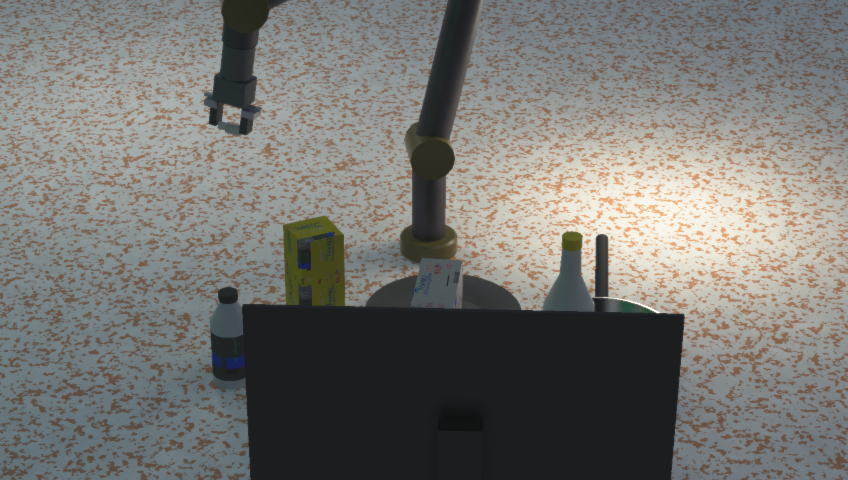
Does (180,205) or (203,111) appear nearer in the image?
(180,205)

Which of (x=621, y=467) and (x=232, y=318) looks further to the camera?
(x=232, y=318)

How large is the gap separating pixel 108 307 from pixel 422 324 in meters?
0.998

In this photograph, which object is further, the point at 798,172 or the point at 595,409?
the point at 798,172

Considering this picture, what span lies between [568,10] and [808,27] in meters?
0.553

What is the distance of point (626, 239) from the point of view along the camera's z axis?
3.251 m

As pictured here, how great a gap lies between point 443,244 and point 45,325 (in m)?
0.692

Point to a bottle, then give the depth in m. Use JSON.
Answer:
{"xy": [227, 341], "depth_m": 2.771}

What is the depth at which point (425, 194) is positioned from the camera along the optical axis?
3.123m

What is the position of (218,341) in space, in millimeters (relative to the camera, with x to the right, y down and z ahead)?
(-314, 155, 2776)

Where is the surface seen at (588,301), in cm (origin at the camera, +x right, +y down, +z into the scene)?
(24.1, 9.0, 265.7)

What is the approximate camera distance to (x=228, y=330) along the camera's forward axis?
2762 mm

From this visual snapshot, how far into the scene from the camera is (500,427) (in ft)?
7.377

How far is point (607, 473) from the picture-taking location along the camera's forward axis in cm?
227.6

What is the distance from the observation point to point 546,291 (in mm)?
3085

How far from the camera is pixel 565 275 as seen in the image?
8.660 ft

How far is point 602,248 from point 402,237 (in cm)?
35.7

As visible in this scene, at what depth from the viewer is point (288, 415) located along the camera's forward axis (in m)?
2.251
